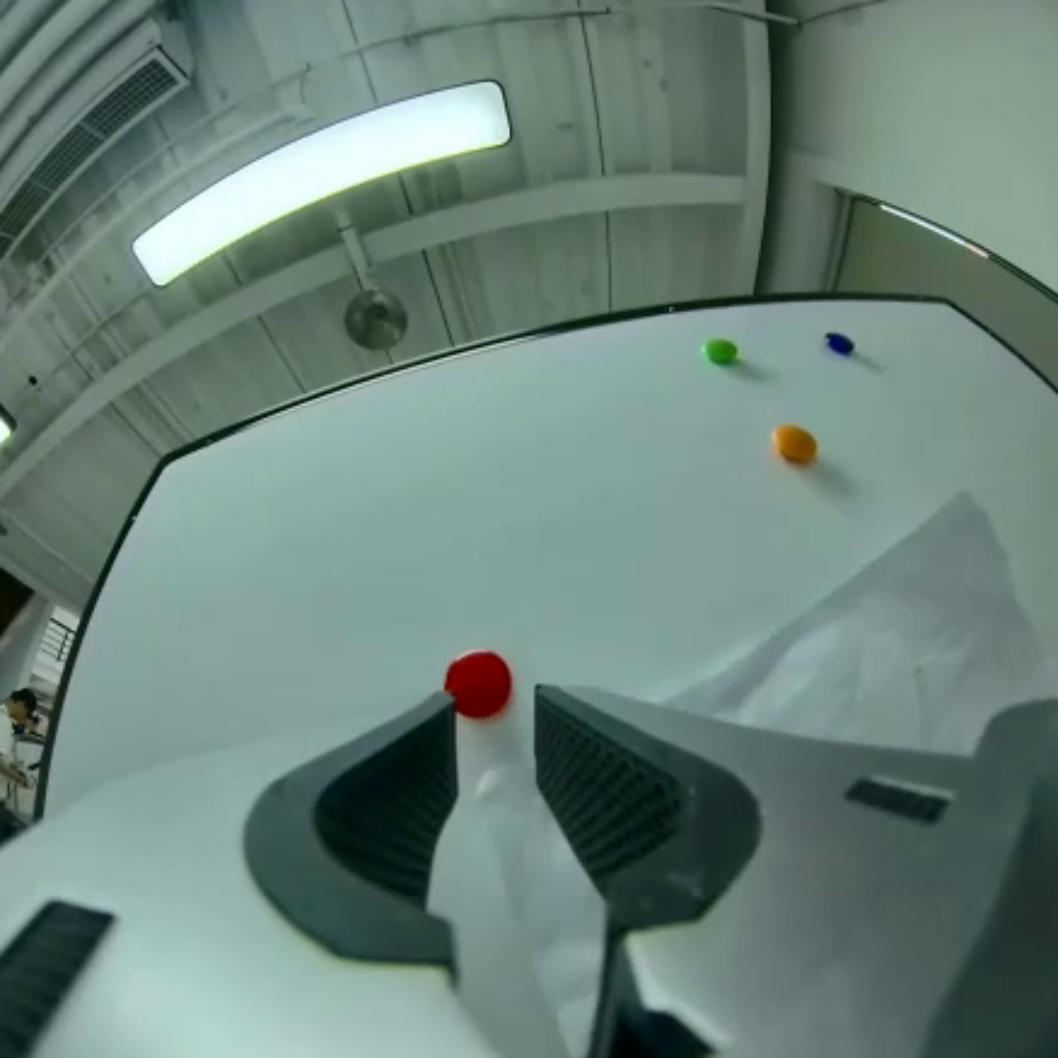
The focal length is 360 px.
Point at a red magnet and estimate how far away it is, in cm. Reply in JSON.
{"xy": [479, 682], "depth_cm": 14.6}
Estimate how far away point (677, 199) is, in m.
1.063
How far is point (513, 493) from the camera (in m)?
0.216
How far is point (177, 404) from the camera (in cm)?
140.9
